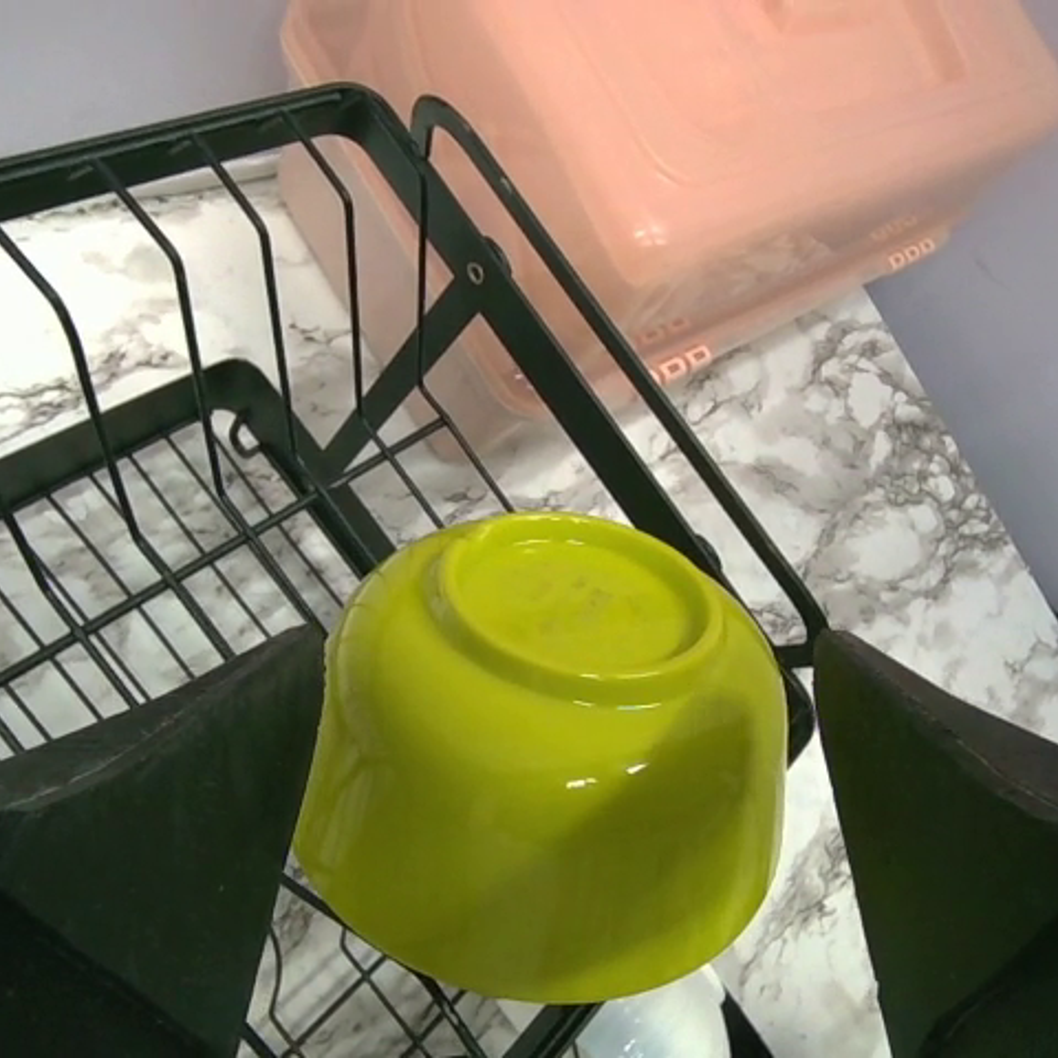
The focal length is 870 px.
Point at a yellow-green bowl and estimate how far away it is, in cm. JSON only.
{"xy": [547, 783], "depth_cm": 14.1}
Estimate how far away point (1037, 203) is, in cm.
62.9
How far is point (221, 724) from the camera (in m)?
0.108
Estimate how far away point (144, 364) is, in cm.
40.9
